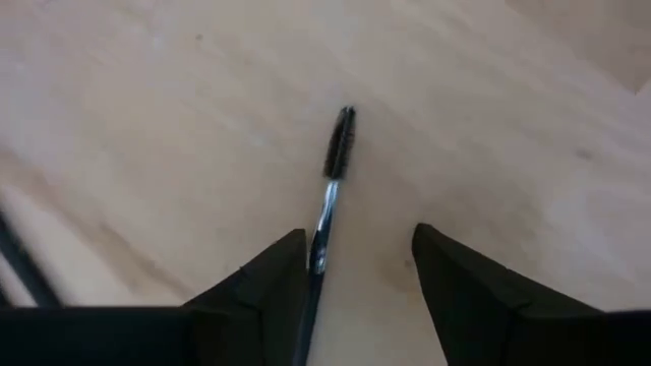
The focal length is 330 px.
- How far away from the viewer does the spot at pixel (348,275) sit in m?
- 0.094 m.
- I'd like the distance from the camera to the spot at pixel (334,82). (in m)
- 0.087 m.
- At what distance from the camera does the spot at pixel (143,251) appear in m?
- 0.099 m.
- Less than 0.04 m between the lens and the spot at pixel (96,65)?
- No.
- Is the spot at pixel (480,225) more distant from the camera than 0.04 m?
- Yes.
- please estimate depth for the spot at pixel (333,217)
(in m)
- 0.092 m.
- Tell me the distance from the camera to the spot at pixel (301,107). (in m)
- 0.089 m.
